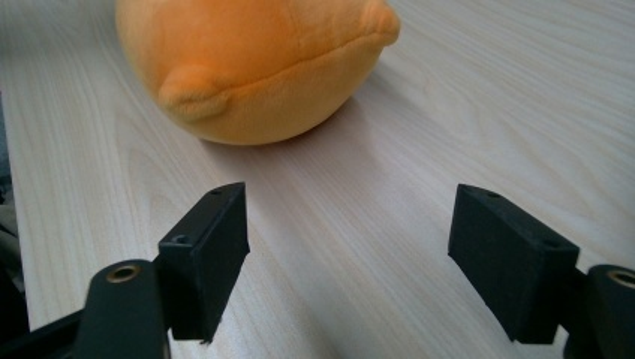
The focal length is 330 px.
For the spot at pixel (204, 237) and the spot at pixel (548, 216), whose distance to the camera is larger?

the spot at pixel (548, 216)

How long would a straight line from the spot at pixel (204, 237) to the spot at pixel (423, 225) be? Round it.

11 centimetres

I want to know how far the spot at pixel (496, 252) is from the camera. Round it.

8 centimetres

